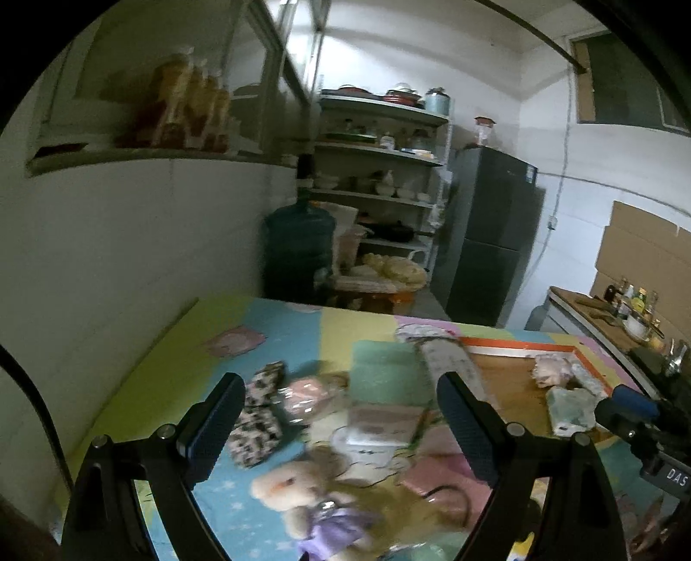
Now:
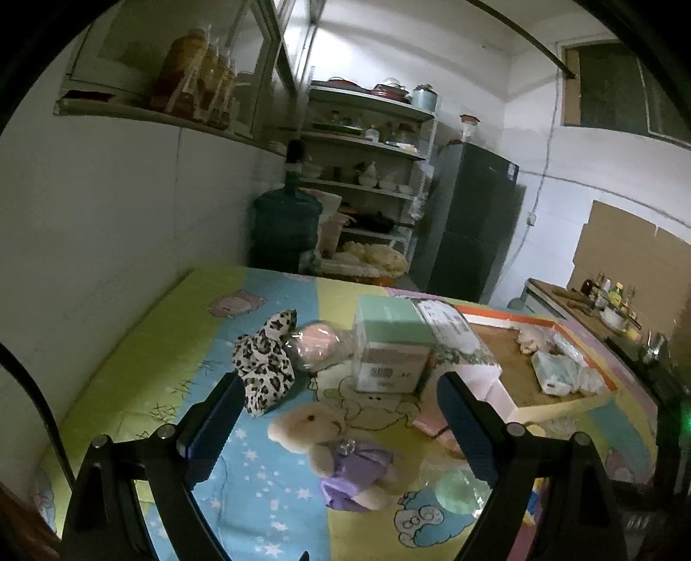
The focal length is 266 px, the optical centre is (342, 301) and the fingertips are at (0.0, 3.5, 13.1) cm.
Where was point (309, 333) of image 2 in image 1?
[296, 389]
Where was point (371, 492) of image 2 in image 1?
[344, 554]
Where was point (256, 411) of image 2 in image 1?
[242, 466]
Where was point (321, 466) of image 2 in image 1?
[297, 528]
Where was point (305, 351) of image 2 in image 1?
[292, 408]
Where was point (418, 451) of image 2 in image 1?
[402, 513]
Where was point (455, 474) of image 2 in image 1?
[432, 547]
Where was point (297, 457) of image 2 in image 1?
[277, 515]
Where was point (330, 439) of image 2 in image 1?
[307, 503]
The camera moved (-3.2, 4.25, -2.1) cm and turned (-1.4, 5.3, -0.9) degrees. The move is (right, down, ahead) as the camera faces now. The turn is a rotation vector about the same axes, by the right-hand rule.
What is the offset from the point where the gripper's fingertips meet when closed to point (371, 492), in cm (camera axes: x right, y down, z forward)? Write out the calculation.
In image 1: (344, 554)
Lens distortion: too large to triangulate
Depth ≈ 13.9 cm
Right of the camera ≈ 1.9 cm
Down from the camera ≈ 12.3 cm
Offset = (right, down, depth) − fingertips = (1.9, 12.3, 13.9) − (0.0, 3.5, 13.1) = (1.9, 8.8, 0.8) cm
If I closed now, would that point be between the fingertips? no
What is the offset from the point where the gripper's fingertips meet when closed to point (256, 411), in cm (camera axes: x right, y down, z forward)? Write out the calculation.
In image 1: (242, 466)
Lens distortion: too large to triangulate
Depth ≈ 19.7 cm
Right of the camera ≈ -7.1 cm
Down from the camera ≈ 9.0 cm
Offset = (right, down, depth) − fingertips = (-7.1, 9.0, 19.7) − (0.0, 3.5, 13.1) = (-7.1, 5.5, 6.6) cm
If I closed now, would that point be between the fingertips? no
